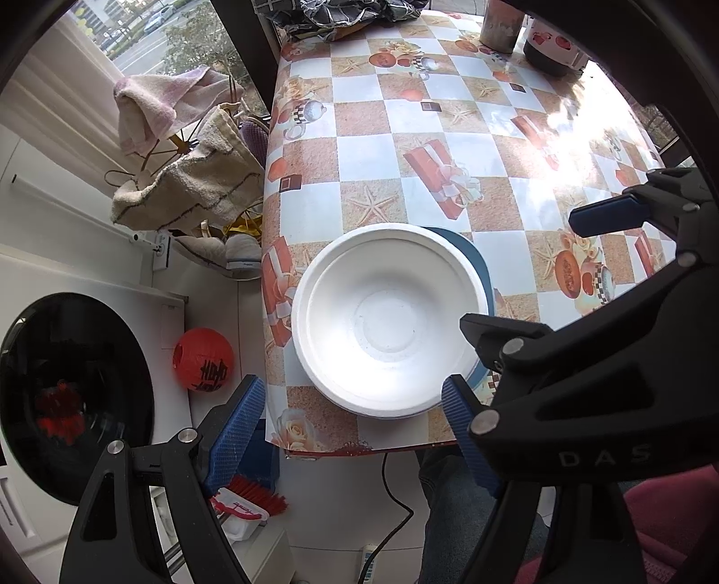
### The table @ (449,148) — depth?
25.3 centimetres

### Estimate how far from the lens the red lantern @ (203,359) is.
63.1 centimetres

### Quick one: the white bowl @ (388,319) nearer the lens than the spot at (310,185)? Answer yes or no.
Yes

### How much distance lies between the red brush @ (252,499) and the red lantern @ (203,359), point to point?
40.3 centimetres

